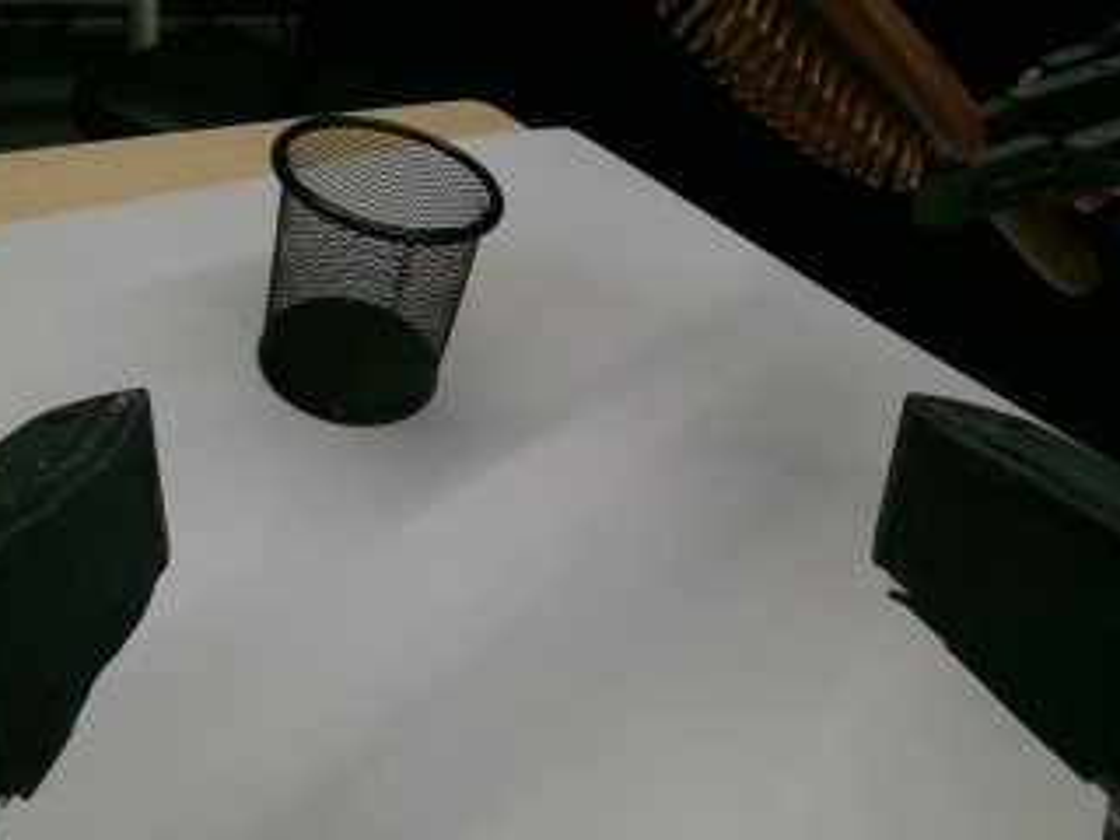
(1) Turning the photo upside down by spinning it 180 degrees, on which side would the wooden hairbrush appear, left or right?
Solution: Left.
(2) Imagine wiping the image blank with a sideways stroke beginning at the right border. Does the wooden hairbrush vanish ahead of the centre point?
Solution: Yes.
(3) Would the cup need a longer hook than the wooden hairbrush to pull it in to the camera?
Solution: Yes.
